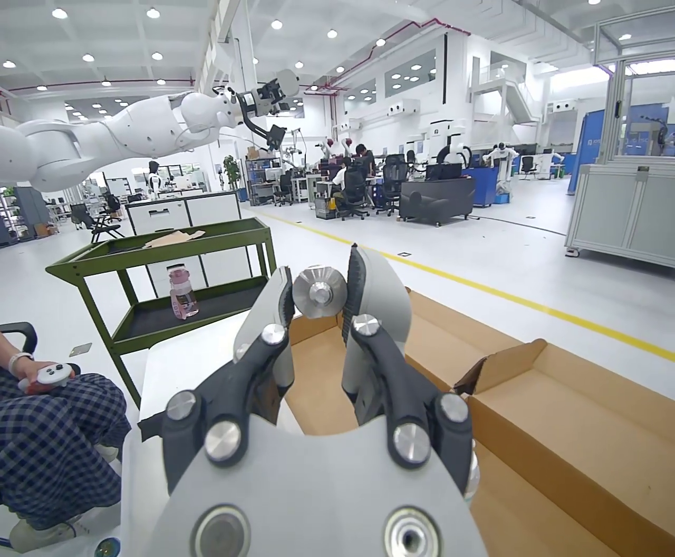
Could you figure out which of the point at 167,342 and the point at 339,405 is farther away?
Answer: The point at 167,342 is further.
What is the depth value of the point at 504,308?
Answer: About 5.0 feet from the camera.
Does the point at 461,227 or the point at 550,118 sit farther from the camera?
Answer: The point at 550,118 lies farther out.
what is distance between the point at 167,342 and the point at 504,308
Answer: Estimated: 5.8 feet.
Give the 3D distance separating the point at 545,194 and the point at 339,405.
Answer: 18.9 feet
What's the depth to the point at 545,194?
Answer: Its depth is about 14.2 feet.
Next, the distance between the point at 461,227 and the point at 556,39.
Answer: 11.9 feet or so.
